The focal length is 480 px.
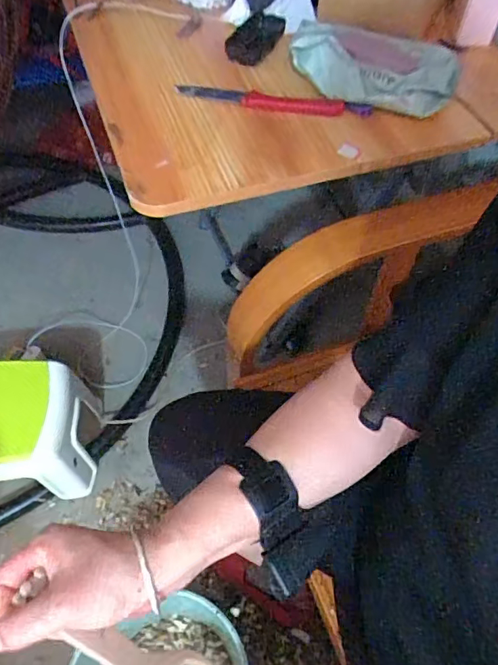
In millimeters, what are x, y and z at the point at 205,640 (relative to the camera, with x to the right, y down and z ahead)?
(-68, 480, 750)

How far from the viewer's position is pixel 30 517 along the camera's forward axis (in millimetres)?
932

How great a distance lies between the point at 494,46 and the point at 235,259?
25.70 inches

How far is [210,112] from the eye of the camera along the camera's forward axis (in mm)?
575

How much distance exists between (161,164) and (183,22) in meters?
0.342

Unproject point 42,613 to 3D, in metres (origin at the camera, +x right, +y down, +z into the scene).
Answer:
(-0.121, 0.165, 0.282)

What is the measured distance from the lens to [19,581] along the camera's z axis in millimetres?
313

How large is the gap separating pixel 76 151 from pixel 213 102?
1.045 metres

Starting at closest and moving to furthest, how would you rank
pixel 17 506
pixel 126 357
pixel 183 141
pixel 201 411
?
pixel 183 141 → pixel 201 411 → pixel 17 506 → pixel 126 357

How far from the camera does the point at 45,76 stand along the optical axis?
1193 mm

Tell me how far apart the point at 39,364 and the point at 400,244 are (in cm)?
67.9

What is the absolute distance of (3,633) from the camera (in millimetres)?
282

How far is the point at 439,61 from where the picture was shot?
22.98 inches

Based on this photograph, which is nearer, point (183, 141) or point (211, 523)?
point (211, 523)

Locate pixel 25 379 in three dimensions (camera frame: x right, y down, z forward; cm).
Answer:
(-41.3, 8.7, 88.7)

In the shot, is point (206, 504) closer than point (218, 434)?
Yes

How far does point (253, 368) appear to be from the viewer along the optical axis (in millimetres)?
726

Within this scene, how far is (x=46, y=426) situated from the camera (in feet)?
2.803

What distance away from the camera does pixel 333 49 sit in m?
0.574

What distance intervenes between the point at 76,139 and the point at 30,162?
174 mm

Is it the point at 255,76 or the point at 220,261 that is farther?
the point at 220,261

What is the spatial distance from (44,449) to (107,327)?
0.408 meters

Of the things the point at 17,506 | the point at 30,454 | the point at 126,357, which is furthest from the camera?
the point at 126,357
